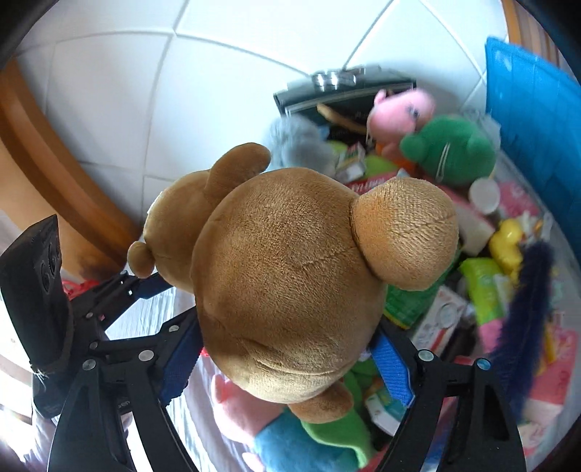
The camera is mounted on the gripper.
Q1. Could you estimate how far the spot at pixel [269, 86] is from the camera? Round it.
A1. The spot at pixel [269, 86] sits about 44 cm away.

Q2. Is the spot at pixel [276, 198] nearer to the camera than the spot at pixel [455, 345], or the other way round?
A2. The spot at pixel [276, 198] is closest.

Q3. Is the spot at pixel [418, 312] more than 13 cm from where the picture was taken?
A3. Yes.

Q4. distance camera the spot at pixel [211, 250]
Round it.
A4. Roughly 9 cm.

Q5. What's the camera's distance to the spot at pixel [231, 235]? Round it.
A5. 9 cm from the camera.

